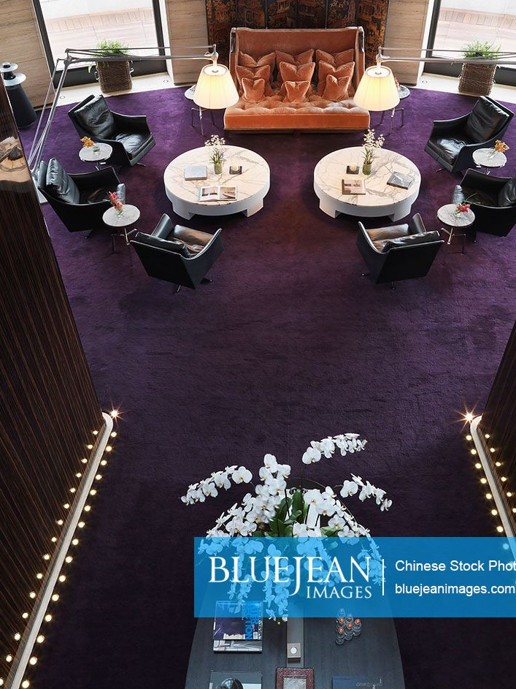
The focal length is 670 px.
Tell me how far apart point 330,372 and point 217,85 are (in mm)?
3930

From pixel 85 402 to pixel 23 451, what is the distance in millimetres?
1130

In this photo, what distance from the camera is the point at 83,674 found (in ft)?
15.6

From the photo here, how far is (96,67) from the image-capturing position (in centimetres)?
1080

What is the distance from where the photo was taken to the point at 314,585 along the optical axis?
170 inches

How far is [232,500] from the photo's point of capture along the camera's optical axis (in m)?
5.63

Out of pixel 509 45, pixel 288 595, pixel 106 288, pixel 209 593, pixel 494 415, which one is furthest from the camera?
pixel 509 45

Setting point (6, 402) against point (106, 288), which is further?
point (106, 288)

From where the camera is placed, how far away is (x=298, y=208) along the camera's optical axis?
8.49 meters

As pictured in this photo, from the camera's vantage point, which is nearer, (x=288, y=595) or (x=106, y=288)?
(x=288, y=595)

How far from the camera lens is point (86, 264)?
7793 mm

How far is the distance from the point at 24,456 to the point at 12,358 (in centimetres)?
72

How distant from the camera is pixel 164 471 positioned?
5.80 m

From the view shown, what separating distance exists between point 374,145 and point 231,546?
19.7 ft

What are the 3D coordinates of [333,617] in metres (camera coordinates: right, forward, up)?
(0.49, 4.39, -1.74)

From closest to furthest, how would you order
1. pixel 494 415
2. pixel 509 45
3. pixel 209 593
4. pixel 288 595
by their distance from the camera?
1. pixel 288 595
2. pixel 209 593
3. pixel 494 415
4. pixel 509 45

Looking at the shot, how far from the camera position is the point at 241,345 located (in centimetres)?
681

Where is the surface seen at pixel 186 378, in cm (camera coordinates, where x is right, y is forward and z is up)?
(-69, 652, -33)

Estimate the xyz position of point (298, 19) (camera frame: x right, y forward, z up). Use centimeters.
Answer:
(64, 1039, 521)

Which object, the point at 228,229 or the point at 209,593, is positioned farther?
the point at 228,229

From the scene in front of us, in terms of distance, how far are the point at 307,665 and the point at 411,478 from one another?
77.3 inches

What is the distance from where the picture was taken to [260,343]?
6824 mm

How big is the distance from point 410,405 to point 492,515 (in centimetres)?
123
